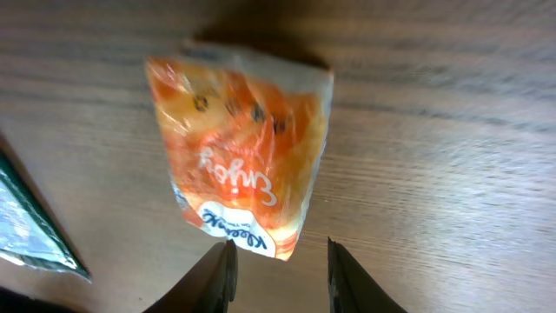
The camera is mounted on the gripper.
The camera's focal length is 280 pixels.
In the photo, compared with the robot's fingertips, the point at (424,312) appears lower.
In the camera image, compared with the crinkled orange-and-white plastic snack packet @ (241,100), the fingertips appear lower.
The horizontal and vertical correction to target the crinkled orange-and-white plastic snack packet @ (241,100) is 0.9 cm left and 5.2 cm up.
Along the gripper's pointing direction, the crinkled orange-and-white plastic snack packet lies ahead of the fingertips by 0.6 cm.
